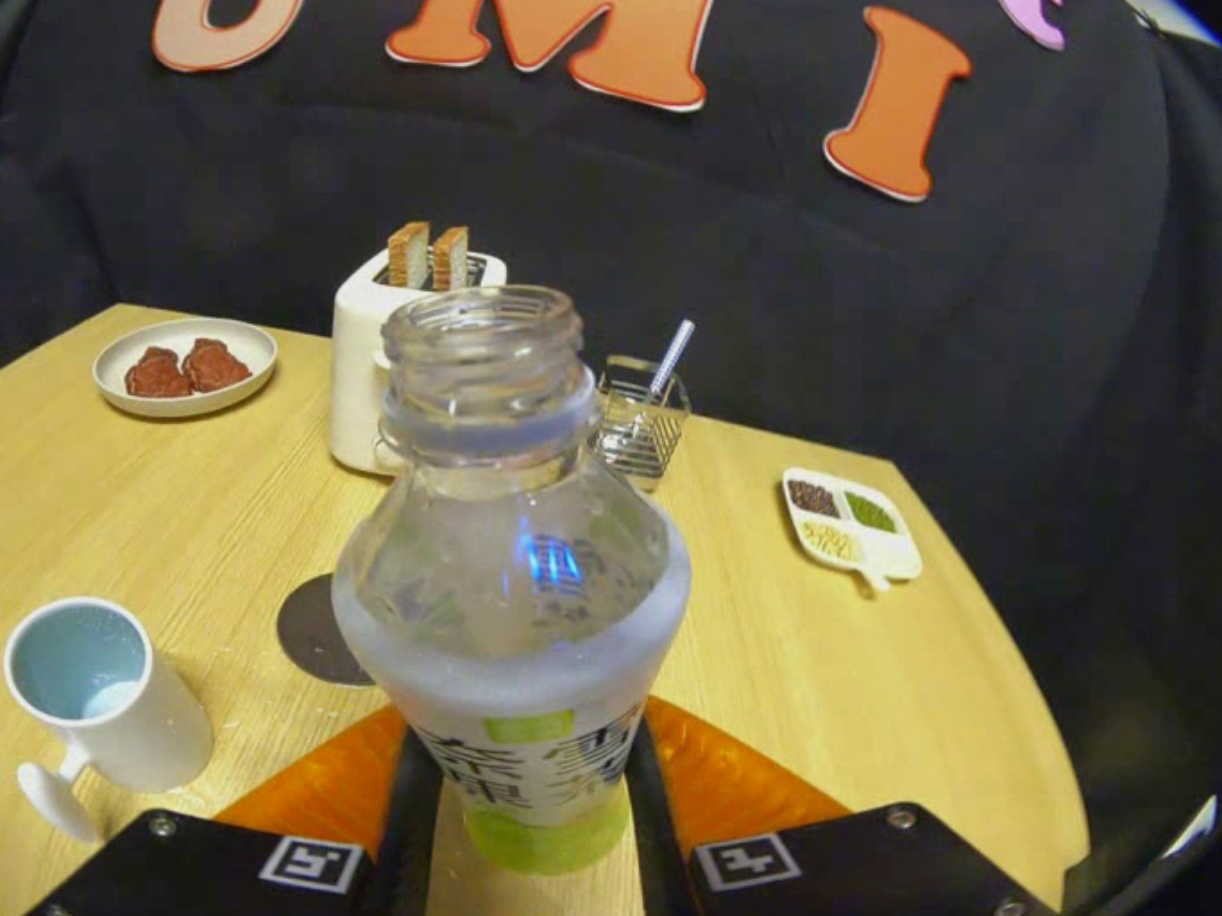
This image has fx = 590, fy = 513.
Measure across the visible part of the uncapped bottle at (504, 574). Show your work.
Actual span ≈ 5.5 cm
Edges: (348, 541), (684, 612)
Apparent span = sqrt((684 - 348)^2 + (612 - 541)^2) = 343 px
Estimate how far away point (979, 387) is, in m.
0.61
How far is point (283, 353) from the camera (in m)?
0.60
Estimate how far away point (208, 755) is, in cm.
21.9
